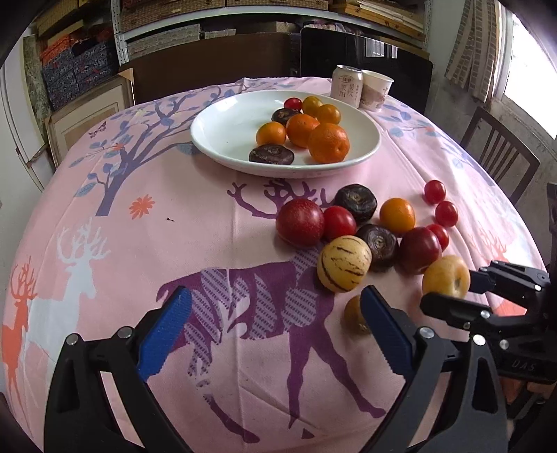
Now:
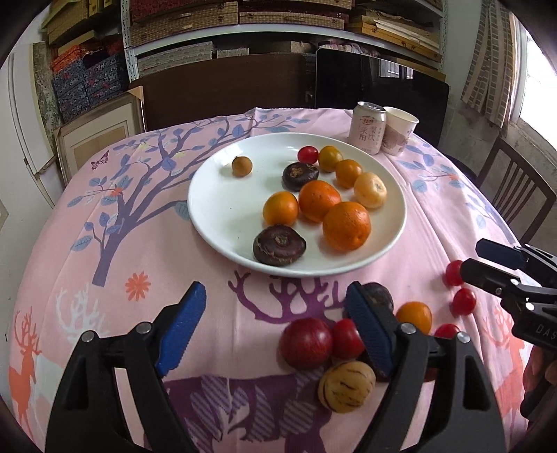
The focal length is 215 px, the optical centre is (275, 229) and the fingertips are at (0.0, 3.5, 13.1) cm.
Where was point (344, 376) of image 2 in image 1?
[340, 243]
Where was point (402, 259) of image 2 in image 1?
[382, 178]
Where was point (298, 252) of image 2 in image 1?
[288, 160]
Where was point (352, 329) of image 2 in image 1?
[342, 214]
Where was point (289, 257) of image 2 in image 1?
[280, 162]
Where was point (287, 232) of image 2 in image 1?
[277, 147]
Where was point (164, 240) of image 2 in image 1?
[167, 170]
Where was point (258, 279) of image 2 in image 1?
[254, 188]
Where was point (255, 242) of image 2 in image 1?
[251, 152]
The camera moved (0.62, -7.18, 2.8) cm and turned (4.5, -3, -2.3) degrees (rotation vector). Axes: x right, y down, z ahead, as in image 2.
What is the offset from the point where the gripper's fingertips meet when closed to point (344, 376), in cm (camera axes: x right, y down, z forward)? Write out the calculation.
Same point in image 1: (340, 243)
Lens distortion: too large to triangulate
Estimated depth ~ 10.8 cm
Right of the camera ~ 4.4 cm
Down from the camera ~ 9.3 cm
Offset = (right, down, depth) - fingertips = (4.4, 9.3, 10.8) - (0.0, 3.5, 13.1) = (4.4, 5.8, -2.3) cm
Between the fingers? no
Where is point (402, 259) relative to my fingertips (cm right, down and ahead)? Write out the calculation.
Same point in image 1: (382, 178)
Lens distortion: too large to triangulate
Estimated depth ~ 20.5 cm
Right of the camera ~ 14.0 cm
Down from the camera ~ 3.3 cm
Offset = (right, down, depth) - fingertips = (14.0, 3.3, 20.5) - (0.0, 3.5, 13.1) = (14.0, -0.2, 7.4) cm
Between the fingers? no
